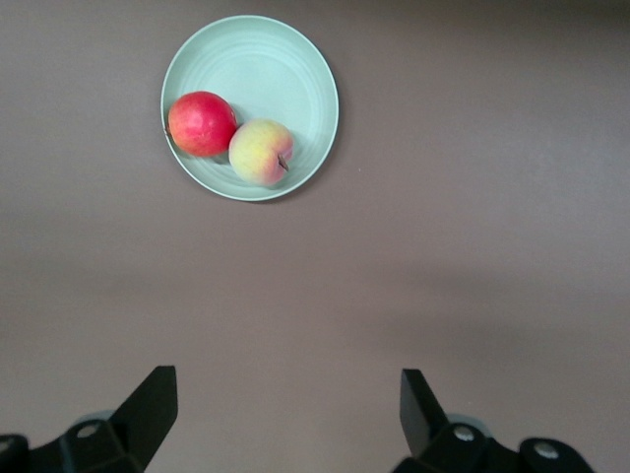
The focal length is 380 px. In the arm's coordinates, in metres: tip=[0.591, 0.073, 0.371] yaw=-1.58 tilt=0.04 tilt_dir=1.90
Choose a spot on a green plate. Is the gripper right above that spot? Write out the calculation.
Green plate: pixel (271, 70)
Where the gripper would land: (316, 247)
Error right in the image ≈ -0.056 m
Error up in the image ≈ 0.232 m
Image right, in the arm's axes = (cos(yaw), sin(yaw)) = (cos(-1.58), sin(-1.58)) = (-0.009, -1.000)
Image up, in the arm's axes = (-sin(yaw), cos(yaw)) = (1.000, -0.009)
Move = error right × image right + error up × image up = -0.056 × (-0.009, -1.000) + 0.232 × (1.000, -0.009) = (0.233, 0.054) m
Goal = tip + move = (0.591, 0.073) + (0.233, 0.054) = (0.824, 0.127) m
Distance to move = √(0.233² + 0.054²) = 0.239 m
Lined up (within 0.02 m)? 0.239 ≥ 0.02, so no
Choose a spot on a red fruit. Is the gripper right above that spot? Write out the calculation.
Red fruit: pixel (201, 123)
Where the gripper would land: (316, 247)
Error right in the image ≈ -0.129 m
Error up in the image ≈ 0.156 m
Image right, in the arm's axes = (cos(yaw), sin(yaw)) = (cos(-1.58), sin(-1.58)) = (-0.009, -1.000)
Image up, in the arm's axes = (-sin(yaw), cos(yaw)) = (1.000, -0.009)
Move = error right × image right + error up × image up = -0.129 × (-0.009, -1.000) + 0.156 × (1.000, -0.009) = (0.157, 0.128) m
Goal = tip + move = (0.591, 0.073) + (0.157, 0.128) = (0.748, 0.201) m
Distance to move = √(0.157² + 0.128²) = 0.203 m
Lined up (within 0.02 m)? 0.203 ≥ 0.02, so no
